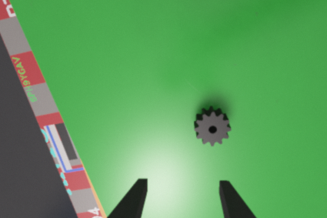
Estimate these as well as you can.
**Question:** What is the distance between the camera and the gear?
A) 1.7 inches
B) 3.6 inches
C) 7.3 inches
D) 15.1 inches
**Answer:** C

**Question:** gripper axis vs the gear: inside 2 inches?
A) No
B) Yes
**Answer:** B

